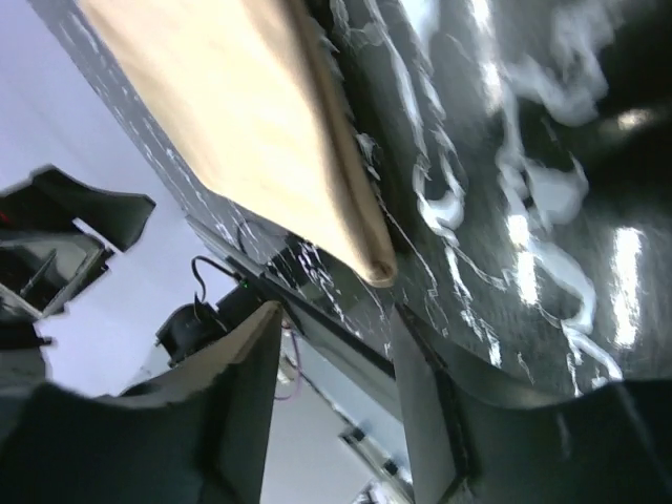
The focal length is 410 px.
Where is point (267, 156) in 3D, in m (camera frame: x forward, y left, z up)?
(0.205, 0.036, 0.050)

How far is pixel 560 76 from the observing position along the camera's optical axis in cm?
8.5

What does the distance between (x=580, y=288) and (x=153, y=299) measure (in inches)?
34.01

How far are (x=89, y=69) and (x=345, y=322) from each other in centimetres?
48.5

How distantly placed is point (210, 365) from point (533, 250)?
9.8 centimetres

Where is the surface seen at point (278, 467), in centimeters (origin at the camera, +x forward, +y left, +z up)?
(232.7, 35.0, -120.3)

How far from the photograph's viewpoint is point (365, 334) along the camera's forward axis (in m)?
0.34

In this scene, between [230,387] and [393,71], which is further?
[393,71]

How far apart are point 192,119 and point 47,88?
0.54m

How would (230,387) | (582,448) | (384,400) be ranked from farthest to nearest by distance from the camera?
1. (384,400)
2. (230,387)
3. (582,448)

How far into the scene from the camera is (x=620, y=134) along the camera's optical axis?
84 millimetres

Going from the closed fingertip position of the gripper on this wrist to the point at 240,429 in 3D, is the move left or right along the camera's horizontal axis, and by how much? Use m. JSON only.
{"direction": "left", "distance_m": 0.020}

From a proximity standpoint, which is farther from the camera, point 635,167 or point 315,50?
point 315,50

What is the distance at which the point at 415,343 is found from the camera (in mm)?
103

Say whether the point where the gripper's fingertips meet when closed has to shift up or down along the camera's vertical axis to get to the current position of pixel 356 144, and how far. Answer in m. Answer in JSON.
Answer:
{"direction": "up", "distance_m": 0.063}

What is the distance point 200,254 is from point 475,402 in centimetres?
86.7

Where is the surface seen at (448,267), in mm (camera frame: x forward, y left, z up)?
(170, -45, -4)

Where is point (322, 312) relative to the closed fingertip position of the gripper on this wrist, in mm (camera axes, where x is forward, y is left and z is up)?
(270, 16, -37)

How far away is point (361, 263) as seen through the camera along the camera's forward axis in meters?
0.18

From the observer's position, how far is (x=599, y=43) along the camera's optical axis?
0.08m

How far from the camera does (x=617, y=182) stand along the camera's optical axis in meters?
0.09

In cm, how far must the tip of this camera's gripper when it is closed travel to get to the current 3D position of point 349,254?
4.3

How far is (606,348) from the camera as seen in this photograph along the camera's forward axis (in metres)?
0.13

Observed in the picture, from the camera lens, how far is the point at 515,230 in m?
0.13

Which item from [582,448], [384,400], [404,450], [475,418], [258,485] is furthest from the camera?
[404,450]

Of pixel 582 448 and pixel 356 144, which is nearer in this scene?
pixel 582 448

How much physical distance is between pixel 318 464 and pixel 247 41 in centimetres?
249.1
